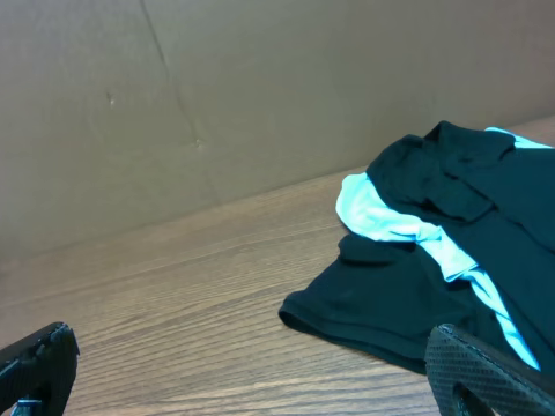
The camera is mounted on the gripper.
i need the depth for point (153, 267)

About 52.0 centimeters from the camera.

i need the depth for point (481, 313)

About 29.6 centimeters from the camera.

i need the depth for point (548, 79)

About 57.9 centimeters from the camera.

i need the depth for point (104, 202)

About 63.6 centimeters from the camera.

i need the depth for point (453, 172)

About 42.5 centimeters from the camera.

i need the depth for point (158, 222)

About 65.8 centimeters from the camera.

